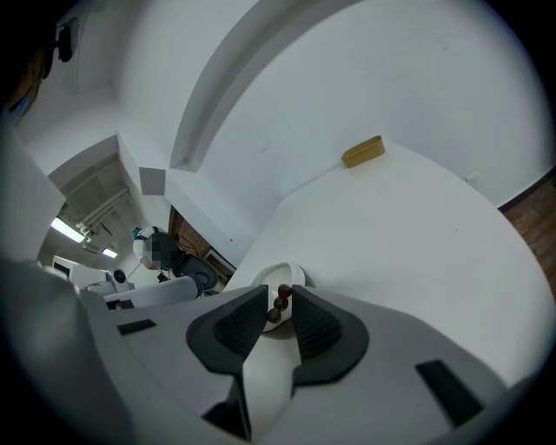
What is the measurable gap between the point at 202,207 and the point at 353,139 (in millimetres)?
1030

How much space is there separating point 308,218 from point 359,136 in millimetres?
429

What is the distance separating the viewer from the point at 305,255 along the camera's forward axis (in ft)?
0.957

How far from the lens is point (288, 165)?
0.653 m

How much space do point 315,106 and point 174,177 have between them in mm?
1029

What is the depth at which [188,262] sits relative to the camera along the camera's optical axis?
1195 millimetres

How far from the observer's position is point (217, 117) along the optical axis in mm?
603

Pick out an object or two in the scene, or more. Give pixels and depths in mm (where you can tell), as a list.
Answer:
- spoon (278, 305)
- cup (291, 275)
- small tan block (364, 150): 377 mm

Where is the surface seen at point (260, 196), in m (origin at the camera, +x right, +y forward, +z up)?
(-0.129, 0.854, 0.157)

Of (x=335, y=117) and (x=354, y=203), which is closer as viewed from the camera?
(x=354, y=203)

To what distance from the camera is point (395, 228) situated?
17.7 centimetres

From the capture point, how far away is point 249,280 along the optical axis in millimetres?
354

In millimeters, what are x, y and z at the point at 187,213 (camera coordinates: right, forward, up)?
(-821, 1022, 63)

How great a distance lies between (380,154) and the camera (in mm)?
355

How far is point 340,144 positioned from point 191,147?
98.6cm

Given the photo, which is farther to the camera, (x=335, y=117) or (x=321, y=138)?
(x=321, y=138)

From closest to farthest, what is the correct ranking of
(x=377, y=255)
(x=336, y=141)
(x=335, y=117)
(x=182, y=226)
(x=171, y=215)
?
(x=377, y=255), (x=335, y=117), (x=336, y=141), (x=171, y=215), (x=182, y=226)

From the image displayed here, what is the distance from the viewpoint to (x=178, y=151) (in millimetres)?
723
